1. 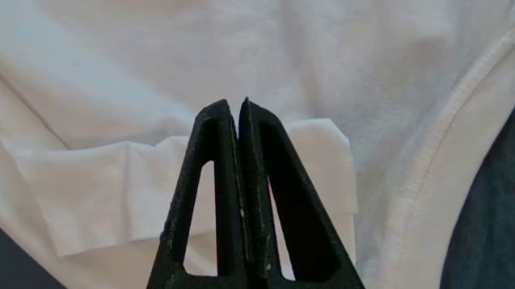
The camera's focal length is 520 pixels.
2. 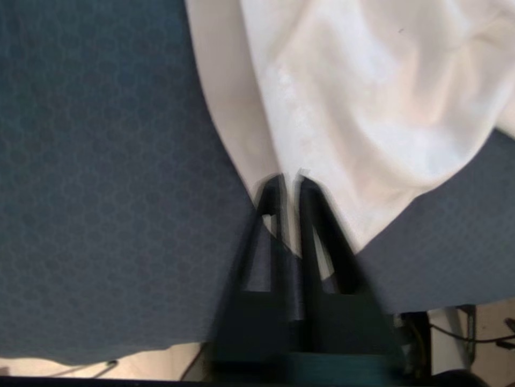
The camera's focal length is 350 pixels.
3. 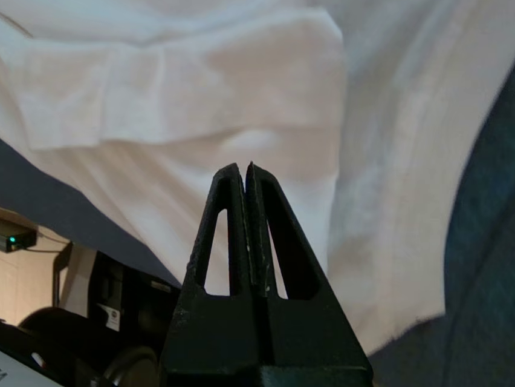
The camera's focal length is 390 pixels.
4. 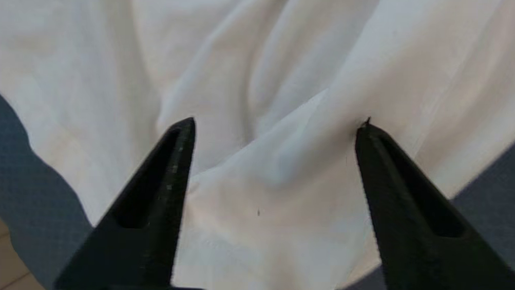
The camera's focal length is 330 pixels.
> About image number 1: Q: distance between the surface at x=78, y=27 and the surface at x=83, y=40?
About 1.0 centimeters apart.
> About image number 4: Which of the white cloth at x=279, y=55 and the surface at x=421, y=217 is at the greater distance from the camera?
The white cloth at x=279, y=55 is further away.
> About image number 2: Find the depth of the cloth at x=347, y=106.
About 15.0 centimeters.
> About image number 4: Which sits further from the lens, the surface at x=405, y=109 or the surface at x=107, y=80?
The surface at x=107, y=80 is further away.
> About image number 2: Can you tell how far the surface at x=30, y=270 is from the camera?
16.9 centimeters or so.
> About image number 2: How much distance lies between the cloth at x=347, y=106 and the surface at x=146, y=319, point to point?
approx 14.8 centimeters
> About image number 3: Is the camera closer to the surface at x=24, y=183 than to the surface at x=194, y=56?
no
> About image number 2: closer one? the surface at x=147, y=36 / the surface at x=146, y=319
That's the surface at x=147, y=36.
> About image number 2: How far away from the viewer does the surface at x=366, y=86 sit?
About 15.0 centimeters.
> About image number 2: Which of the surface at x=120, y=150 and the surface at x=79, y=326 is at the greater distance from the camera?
My answer is the surface at x=79, y=326.
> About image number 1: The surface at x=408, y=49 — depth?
The surface at x=408, y=49 sits about 27.6 centimeters away.
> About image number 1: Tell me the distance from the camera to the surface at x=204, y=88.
It's about 31.4 centimeters away.
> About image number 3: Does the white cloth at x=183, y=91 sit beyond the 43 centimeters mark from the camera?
no
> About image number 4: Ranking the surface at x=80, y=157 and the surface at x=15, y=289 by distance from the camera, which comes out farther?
The surface at x=15, y=289.
